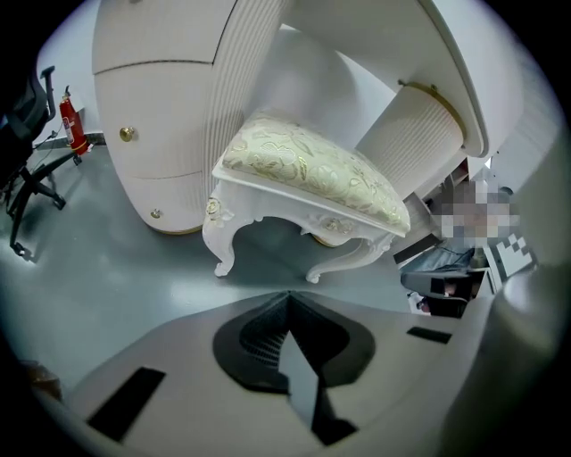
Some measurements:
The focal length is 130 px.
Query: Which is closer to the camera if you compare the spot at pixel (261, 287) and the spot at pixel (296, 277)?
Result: The spot at pixel (261, 287)
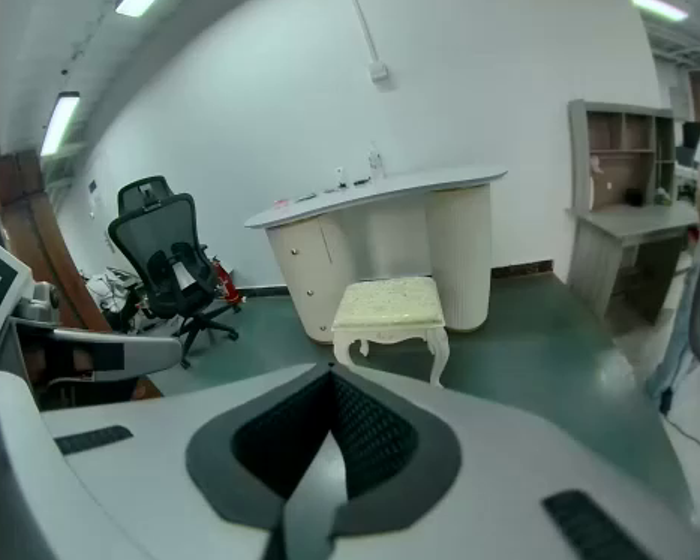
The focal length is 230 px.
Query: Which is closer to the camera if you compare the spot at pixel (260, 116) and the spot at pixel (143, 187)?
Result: The spot at pixel (143, 187)
